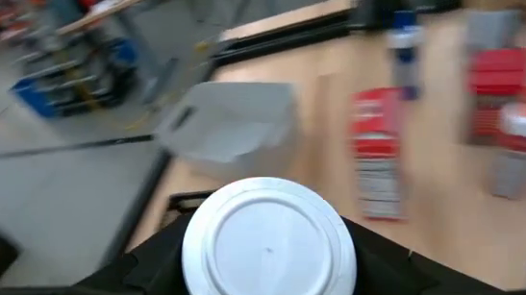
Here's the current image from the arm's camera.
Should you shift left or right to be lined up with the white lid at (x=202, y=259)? left
